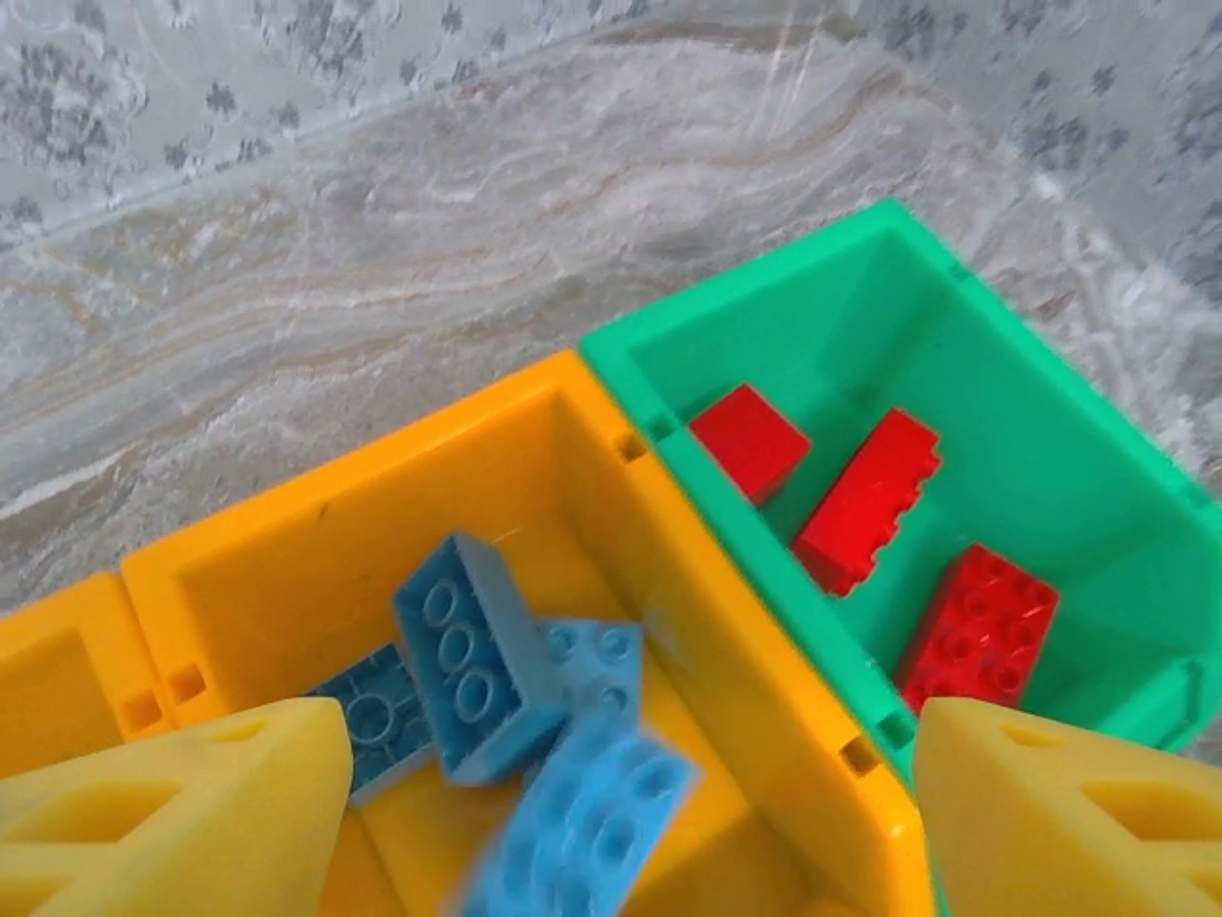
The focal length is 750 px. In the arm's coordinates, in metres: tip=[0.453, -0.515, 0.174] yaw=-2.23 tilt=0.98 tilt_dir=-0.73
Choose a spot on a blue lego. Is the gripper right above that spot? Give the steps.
Blue lego: pixel (485, 673)
Where the gripper would land: (588, 815)
Gap right in the image: about -0.027 m
Gap up in the image: about 0.033 m
Image right, in the arm's axes = (cos(yaw), sin(yaw)) = (cos(-2.23), sin(-2.23)) = (-0.612, -0.790)
Image up, in the arm's axes = (-sin(yaw), cos(yaw)) = (0.790, -0.612)
Move = gap right * image right + gap up * image up = -0.027 * (-0.612, -0.790) + 0.033 * (0.790, -0.612) = (0.043, 0.001) m
New position = tip + move = (0.453, -0.515) + (0.043, 0.001) = (0.496, -0.514) m
Length of the move = sqrt(0.043^2 + 0.001^2) = 0.043 m
Lined up (within 0.02 m)? 0.043 >= 0.02, so no
